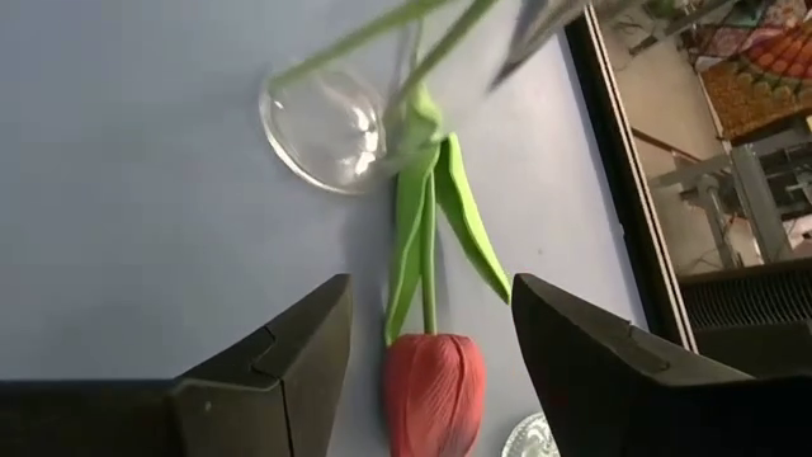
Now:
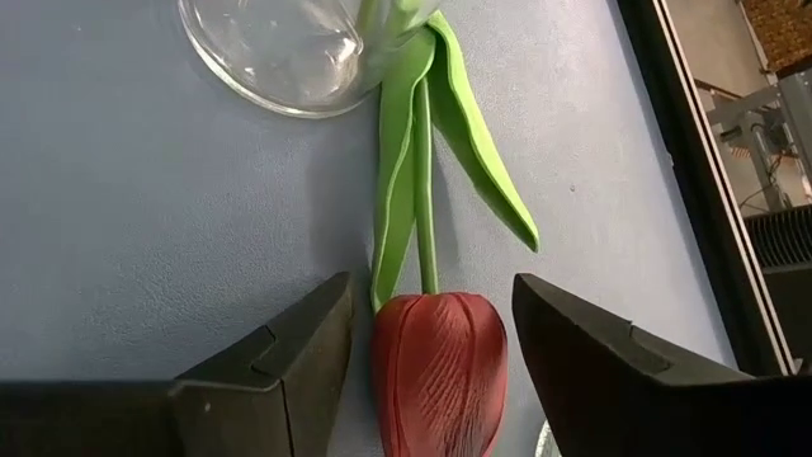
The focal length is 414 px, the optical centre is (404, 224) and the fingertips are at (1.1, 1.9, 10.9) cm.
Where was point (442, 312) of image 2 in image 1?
[440, 348]
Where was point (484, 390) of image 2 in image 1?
[467, 408]
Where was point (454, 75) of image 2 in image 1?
[454, 168]
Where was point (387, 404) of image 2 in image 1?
[397, 413]
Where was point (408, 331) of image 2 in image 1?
[418, 364]
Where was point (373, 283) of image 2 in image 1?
[387, 324]
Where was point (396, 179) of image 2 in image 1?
[410, 245]
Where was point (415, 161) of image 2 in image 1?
[422, 232]
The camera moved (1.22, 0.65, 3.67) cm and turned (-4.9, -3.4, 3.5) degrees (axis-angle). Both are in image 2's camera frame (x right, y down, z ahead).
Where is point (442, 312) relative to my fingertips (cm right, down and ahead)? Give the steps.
Match in image 1: (440, 348)
Lens distortion: small
Without the rotation = (440, 348) rotated by (4.9, 3.4, -3.5) degrees = (470, 308)
Parallax in x = 470 − 442 = 28 px
Pixels from centre = 470 − 404 = 66 px
Depth = (focal length × move right − pixels from centre × move ahead) ÷ parallax = (414 × 1.22 − 66 × 3.67) ÷ 28 = (505.08 − 242.22) ÷ 28 = 262.86 ÷ 28 = 9.4 cm
Right of the camera = (x − centre x) × depth ÷ focal length = (442 − 404) × 9.4 ÷ 414 = 0.9 cm
Down from the camera = (y − centre y) × depth ÷ focal length = (312 − 224) × 9.4 ÷ 414 = 2.0 cm
Offset = (right, down, depth) − fingertips = (0.9, 2.0, 9.4) − (1.1, 1.9, 10.9) = (-0.2, 0.1, -1.5) cm
Between the fingers? yes
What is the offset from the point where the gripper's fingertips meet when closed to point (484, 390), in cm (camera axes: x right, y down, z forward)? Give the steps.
Match in image 1: (467, 408)
Lens distortion: small
Without the rotation = (467, 408) rotated by (4.9, 3.4, -3.5) degrees = (500, 364)
Parallax in y = 364 − 390 = -26 px
Pixels from centre = 364 − 224 = 140 px
Depth = (focal length × move down − pixels from centre × move ahead) ÷ parallax = (414 × 0.65 − 140 × 3.67) ÷ (-26) = (269.1 − 513.8) ÷ (-26) = -244.7 ÷ (-26) = 9.4 cm
Right of the camera = (x − centre x) × depth ÷ focal length = (484 − 404) × 9.4 ÷ 414 = 1.8 cm
Down from the camera = (y − centre y) × depth ÷ focal length = (390 − 224) × 9.4 ÷ 414 = 3.8 cm
Offset = (right, down, depth) − fingertips = (1.8, 3.8, 9.4) − (1.1, 1.9, 10.9) = (0.7, 1.9, -1.5) cm
Between the fingers? maybe
